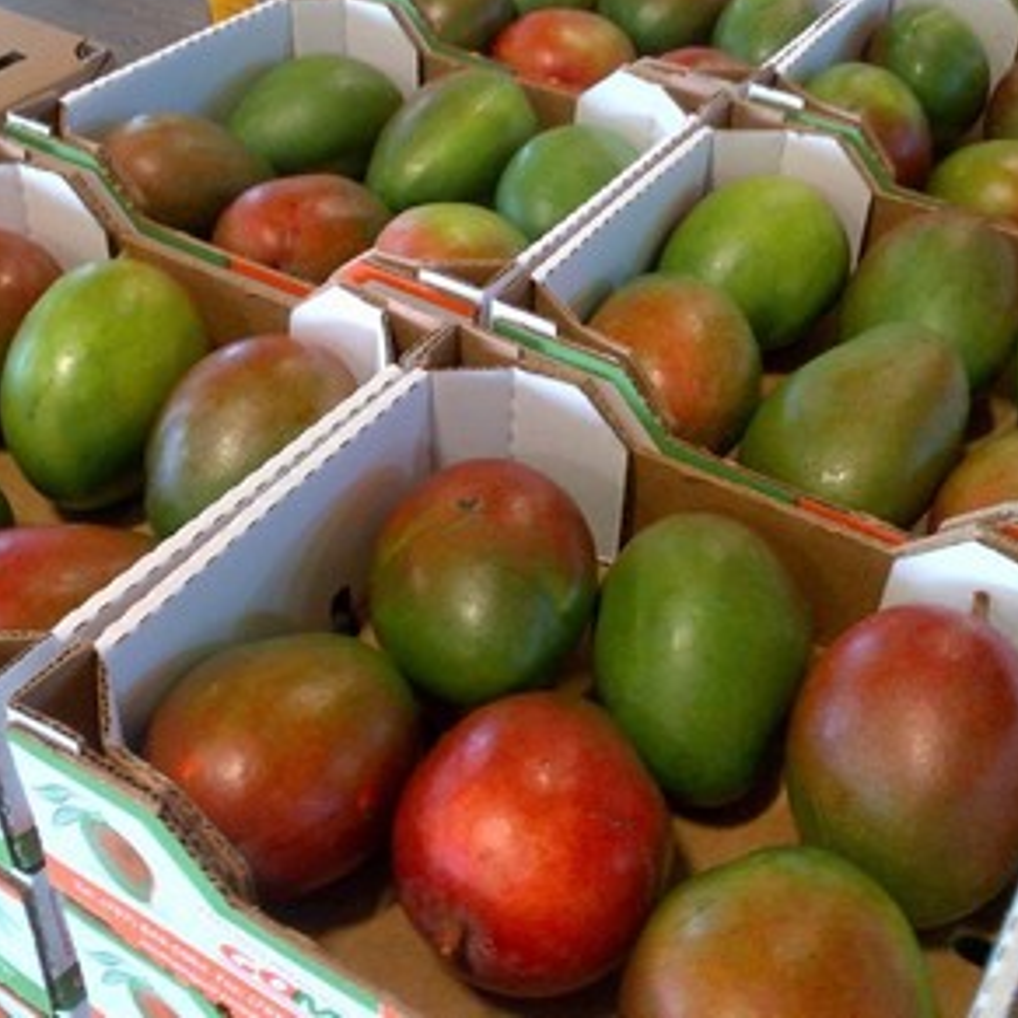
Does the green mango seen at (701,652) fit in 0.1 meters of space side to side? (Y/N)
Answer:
Y
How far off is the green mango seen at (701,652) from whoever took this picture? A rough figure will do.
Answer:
Close to 0.82 meters.
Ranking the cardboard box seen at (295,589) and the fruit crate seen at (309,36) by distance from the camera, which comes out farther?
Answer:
I'd go with the fruit crate.
